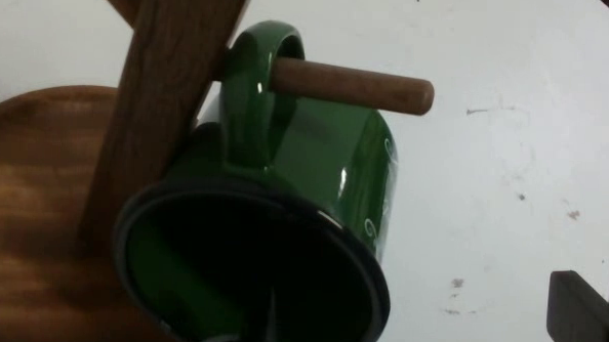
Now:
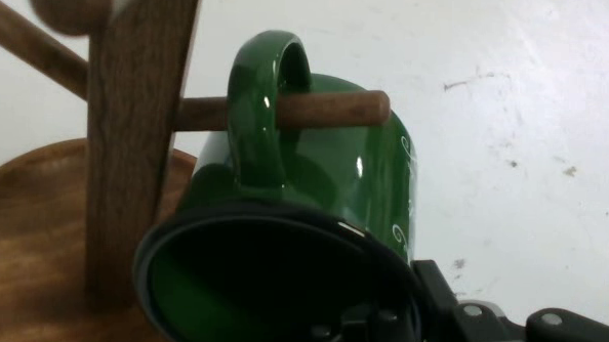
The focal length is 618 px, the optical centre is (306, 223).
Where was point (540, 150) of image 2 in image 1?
[548, 189]
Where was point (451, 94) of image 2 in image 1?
[472, 120]
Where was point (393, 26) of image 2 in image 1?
[425, 42]
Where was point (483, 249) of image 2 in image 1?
[481, 274]
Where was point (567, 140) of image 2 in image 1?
[575, 185]
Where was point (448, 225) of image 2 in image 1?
[451, 244]
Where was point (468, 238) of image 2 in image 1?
[468, 260]
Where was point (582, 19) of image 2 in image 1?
[604, 74]
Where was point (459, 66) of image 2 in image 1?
[483, 93]
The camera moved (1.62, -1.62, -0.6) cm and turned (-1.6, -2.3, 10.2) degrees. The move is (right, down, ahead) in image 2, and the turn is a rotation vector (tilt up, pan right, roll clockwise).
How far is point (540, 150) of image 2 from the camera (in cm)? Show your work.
Same point in image 1: (548, 189)
Lens distortion: small
Corrected for the turn = (548, 189) rotated by (1.6, 2.3, -10.2) degrees = (566, 126)
Shift in x = 566 − 540 = 26 px
Pixels from centre = 566 − 306 = 260 px
Depth = (focal length × move right − pixels from centre × move ahead) ÷ shift = (618 × 1.62 − 260 × (-0.6)) ÷ 26 = (1001.16 − (-156)) ÷ 26 = 1157.16 ÷ 26 = 44.5 cm
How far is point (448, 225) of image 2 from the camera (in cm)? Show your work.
Same point in image 1: (451, 244)
Lens distortion: small
Corrected for the turn = (451, 244) rotated by (1.6, 2.3, -10.2) degrees = (477, 198)
Shift in x = 477 − 448 = 29 px
Pixels from centre = 477 − 306 = 171 px
Depth = (focal length × move right − pixels from centre × move ahead) ÷ shift = (618 × 1.62 − 171 × (-0.6)) ÷ 29 = (1001.16 − (-102.6)) ÷ 29 = 1103.76 ÷ 29 = 38.1 cm
